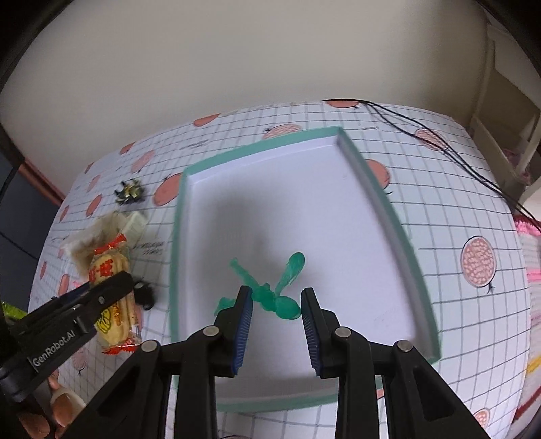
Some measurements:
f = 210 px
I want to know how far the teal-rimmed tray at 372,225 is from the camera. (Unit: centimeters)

It's about 20.0 centimeters away.

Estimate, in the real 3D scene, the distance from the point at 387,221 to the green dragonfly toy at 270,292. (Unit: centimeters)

Roughly 13.8 centimeters.

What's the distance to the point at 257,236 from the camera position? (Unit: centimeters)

About 22.3 centimeters.

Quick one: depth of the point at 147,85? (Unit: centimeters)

It's roughly 34.3 centimeters from the lens.

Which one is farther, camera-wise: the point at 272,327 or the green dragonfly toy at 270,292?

Looks like the point at 272,327.

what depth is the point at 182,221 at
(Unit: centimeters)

23.8 centimeters or so.

